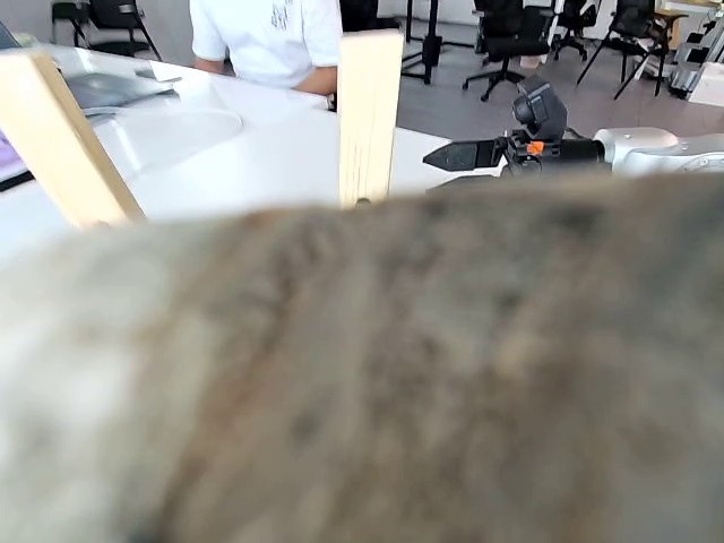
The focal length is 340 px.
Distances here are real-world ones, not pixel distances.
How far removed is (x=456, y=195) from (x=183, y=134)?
0.761 meters

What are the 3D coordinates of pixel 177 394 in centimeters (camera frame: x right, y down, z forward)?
(-2.5, 1.3, 4.4)

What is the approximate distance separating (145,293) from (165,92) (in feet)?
3.329

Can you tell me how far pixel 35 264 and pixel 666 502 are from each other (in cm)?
11.7

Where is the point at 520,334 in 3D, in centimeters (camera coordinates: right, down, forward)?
(1.9, 0.5, 4.5)

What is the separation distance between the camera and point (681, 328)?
0.046 metres

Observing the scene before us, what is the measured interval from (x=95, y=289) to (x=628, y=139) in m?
0.381

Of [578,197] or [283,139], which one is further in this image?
[283,139]

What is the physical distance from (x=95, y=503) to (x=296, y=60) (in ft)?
3.994

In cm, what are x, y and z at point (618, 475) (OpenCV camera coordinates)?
(2.4, 1.8, 3.3)

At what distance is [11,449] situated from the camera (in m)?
0.039

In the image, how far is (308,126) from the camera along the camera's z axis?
695 millimetres

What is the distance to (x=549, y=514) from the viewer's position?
3.4 centimetres

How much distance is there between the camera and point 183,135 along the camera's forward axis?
655 mm

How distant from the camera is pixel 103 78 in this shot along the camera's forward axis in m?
0.876

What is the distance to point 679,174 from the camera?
68 millimetres

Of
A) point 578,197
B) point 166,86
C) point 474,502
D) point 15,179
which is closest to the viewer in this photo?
point 474,502

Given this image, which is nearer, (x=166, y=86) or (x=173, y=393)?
(x=173, y=393)

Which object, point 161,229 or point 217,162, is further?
point 217,162

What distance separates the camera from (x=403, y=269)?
53 mm

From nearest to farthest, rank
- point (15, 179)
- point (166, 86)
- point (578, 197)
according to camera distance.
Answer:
point (578, 197), point (15, 179), point (166, 86)

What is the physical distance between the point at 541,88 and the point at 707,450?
0.342 metres

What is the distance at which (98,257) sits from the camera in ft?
0.231
